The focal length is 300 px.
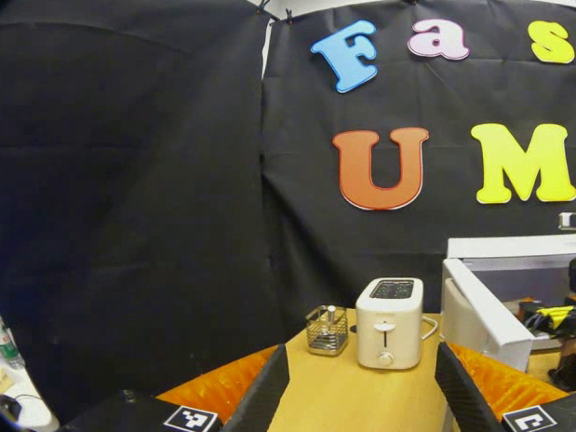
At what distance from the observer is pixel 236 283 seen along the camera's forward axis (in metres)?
0.906

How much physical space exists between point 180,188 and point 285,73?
2.050ft

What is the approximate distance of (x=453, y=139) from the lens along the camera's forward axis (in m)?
0.784

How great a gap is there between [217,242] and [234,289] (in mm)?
170

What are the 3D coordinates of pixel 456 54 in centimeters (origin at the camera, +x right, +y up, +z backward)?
(52.7, 64.6, -75.9)

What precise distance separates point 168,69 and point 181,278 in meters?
0.699

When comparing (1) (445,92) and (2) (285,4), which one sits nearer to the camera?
(1) (445,92)

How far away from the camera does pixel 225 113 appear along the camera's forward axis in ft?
2.982

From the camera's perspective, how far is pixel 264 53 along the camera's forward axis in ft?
3.469

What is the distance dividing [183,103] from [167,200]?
328 millimetres

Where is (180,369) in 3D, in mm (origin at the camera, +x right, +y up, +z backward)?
(-362, -504, -752)

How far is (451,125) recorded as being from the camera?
78.5 centimetres

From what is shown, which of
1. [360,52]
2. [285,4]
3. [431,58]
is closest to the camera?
[431,58]

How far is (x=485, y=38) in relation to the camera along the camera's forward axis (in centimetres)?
69.8

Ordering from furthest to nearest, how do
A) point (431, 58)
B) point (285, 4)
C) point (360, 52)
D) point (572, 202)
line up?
point (285, 4) > point (360, 52) > point (431, 58) > point (572, 202)

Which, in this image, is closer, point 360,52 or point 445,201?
point 445,201

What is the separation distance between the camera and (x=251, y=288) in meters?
0.935

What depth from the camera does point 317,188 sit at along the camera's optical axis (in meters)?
0.952

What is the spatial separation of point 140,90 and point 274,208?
2.045 ft

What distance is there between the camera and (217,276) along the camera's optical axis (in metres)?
0.868

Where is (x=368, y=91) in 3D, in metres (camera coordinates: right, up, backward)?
(0.247, 0.483, -0.907)

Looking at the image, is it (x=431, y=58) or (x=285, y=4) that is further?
(x=285, y=4)

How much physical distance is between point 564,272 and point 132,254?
0.967 metres
